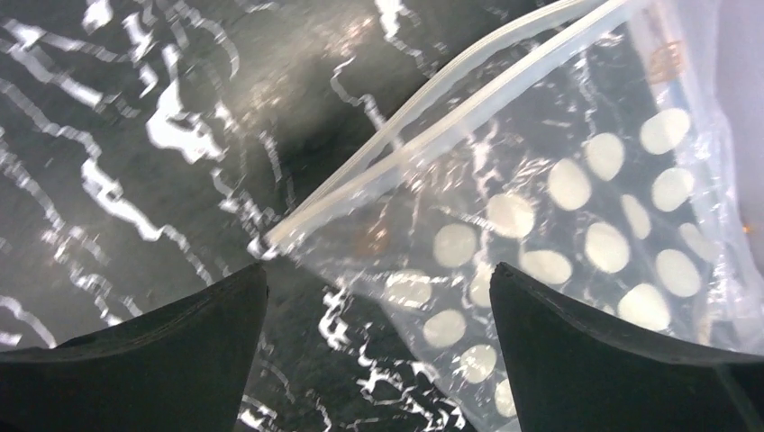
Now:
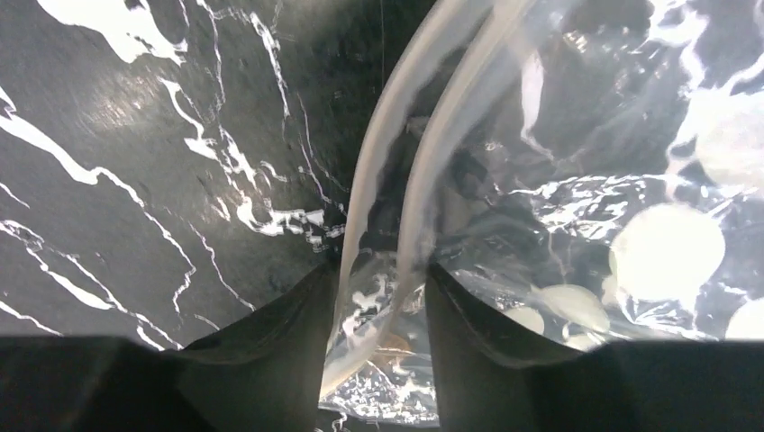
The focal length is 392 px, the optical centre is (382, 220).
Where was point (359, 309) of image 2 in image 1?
[330, 308]
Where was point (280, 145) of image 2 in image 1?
[275, 198]
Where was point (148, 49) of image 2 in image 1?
[205, 154]
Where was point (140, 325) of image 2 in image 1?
hidden
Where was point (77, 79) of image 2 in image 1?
[162, 175]
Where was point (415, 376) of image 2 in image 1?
[377, 364]
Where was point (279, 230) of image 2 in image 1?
[275, 254]
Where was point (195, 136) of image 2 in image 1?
[226, 199]
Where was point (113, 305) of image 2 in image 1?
hidden
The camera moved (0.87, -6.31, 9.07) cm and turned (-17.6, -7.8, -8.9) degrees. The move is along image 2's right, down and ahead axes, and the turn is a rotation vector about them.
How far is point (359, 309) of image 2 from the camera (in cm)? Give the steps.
In image 1: (330, 308)
Lens distortion: small
With the camera's turn undone = (330, 308) rotated by (17.6, 7.8, 8.9) degrees = (381, 181)
Shift in y = 181 - 309 = -128 px
Pixels from centre = 181 - 220 = -39 px
Depth = (focal length · move down - pixels from centre · move ahead) / shift = (392 · (-6.31) - (-39) · 9.07) / (-128) = (-2473.52 - (-353.73)) / (-128) = -2119.79 / (-128) = 16.6 cm
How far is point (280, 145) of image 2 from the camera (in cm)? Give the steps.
In image 1: (275, 198)
Lens distortion: small
With the camera's turn undone = (275, 198) rotated by (17.6, 7.8, 8.9) degrees = (340, 60)
Shift in y = 60 - 145 = -85 px
Pixels from centre = 60 - 220 = -160 px
Depth = (focal length · move down - pixels from centre · move ahead) / shift = (392 · (-6.31) - (-160) · 9.07) / (-85) = (-2473.52 - (-1451.2)) / (-85) = -1022.32 / (-85) = 12.0 cm
